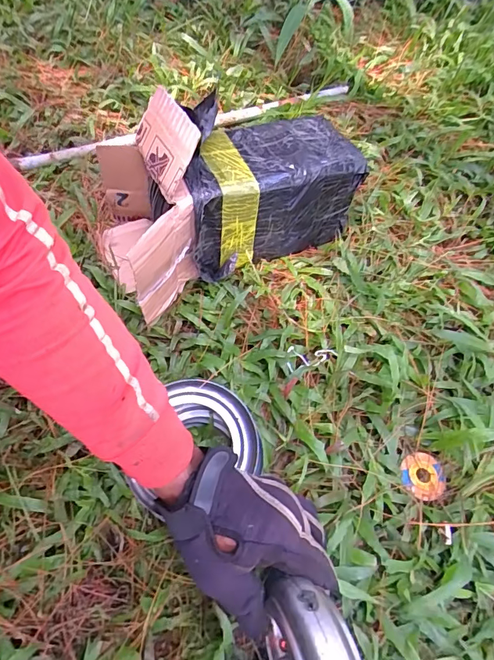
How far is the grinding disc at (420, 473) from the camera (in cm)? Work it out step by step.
Edges: (423, 452), (423, 502)
Real size ≈ 5.5 cm
Size in the image = 502 − 452 = 50 px
Focal length ≈ 420 px
Distance from the camera = focal length × real size / size in the image = 420 × 5.5 / 50 = 46.2 cm
